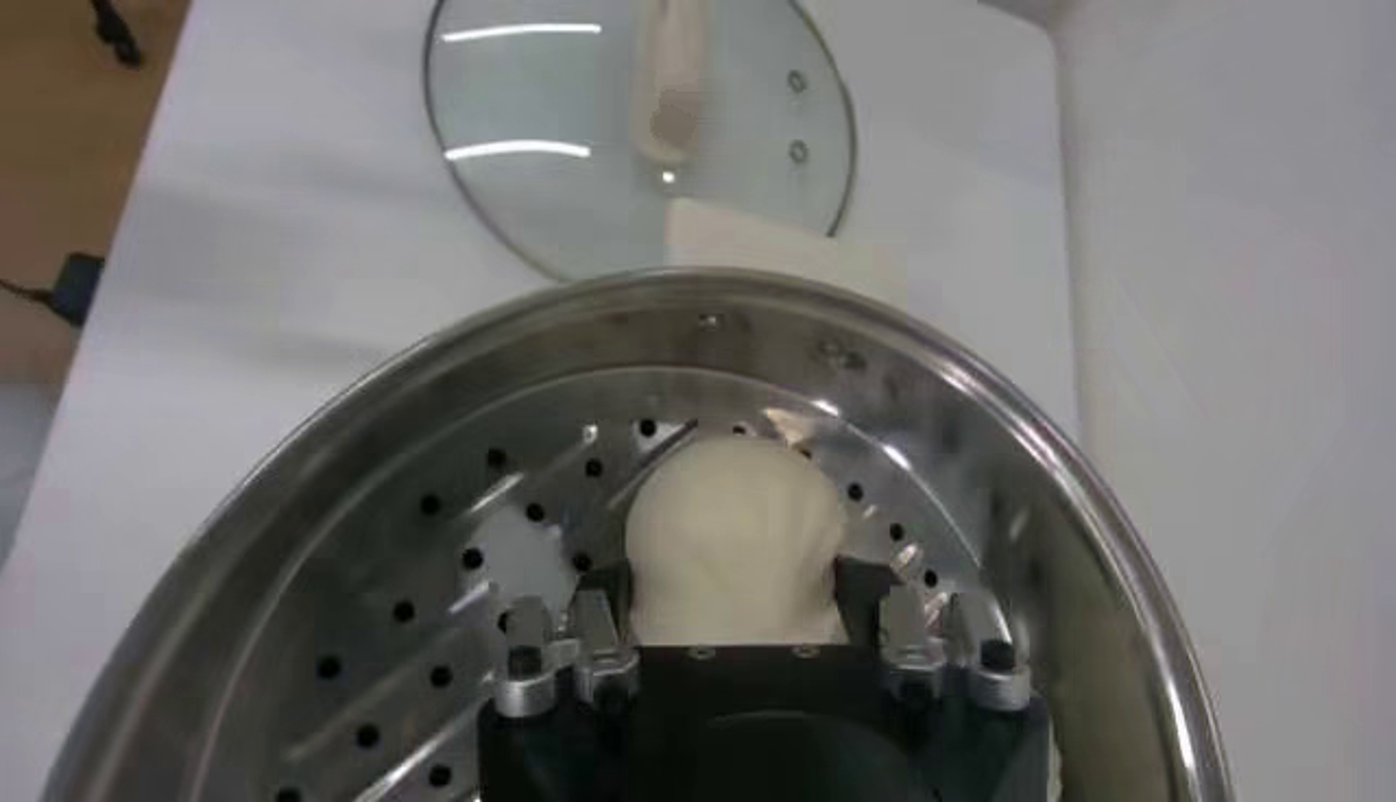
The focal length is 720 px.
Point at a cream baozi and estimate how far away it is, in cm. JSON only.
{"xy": [731, 521], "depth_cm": 22.7}
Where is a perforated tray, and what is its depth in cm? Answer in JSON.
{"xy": [439, 630], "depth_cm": 22.4}
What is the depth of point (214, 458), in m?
0.350
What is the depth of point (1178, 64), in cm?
50.0
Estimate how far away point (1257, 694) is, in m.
0.388
